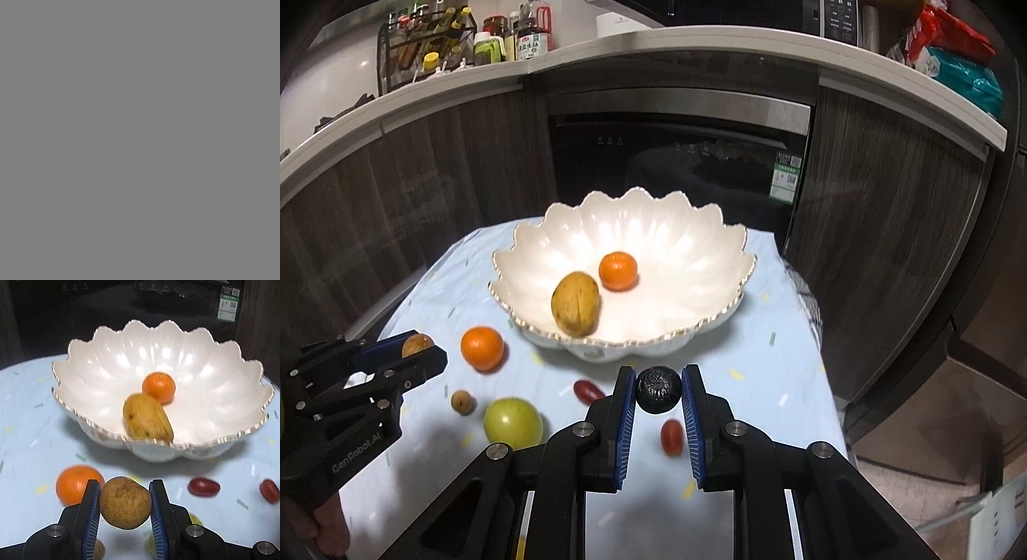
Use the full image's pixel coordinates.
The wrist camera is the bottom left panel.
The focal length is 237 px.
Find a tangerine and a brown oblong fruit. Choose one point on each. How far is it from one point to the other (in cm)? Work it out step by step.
Tangerine: pixel (158, 387), depth ≈ 30.3 cm
Brown oblong fruit: pixel (147, 419), depth ≈ 25.5 cm
Offset across the image ≈ 4.7 cm
Depth offset = 30.3 - 25.5 = 4.8 cm
Distance = sqrt(offset across the image^2 + depth offset^2) = sqrt(4.7^2 + 4.8^2) = 6.7 cm
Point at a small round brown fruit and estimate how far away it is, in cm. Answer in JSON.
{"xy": [126, 502], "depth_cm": 10.1}
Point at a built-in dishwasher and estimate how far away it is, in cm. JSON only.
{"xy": [128, 292], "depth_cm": 48.3}
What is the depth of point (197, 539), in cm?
6.9
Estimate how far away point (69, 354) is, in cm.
31.9
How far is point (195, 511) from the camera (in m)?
0.22
